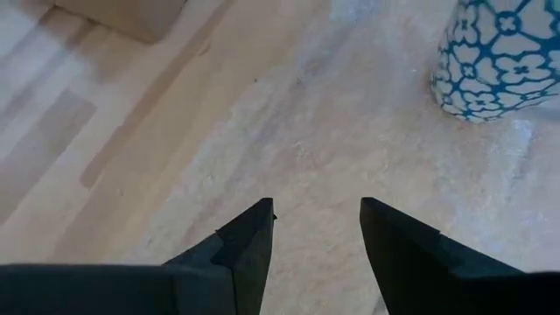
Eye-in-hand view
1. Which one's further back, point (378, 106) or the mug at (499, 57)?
Point (378, 106)
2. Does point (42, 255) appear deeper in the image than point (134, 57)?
Nope
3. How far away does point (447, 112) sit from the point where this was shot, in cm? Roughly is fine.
20 centimeters
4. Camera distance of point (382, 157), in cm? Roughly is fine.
20 centimeters
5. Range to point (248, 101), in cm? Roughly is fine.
22 centimeters
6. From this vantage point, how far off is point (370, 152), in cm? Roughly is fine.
20 centimeters
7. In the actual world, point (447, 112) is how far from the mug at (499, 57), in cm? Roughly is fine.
6 centimeters
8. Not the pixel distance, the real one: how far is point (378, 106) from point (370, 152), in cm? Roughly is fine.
4 centimeters
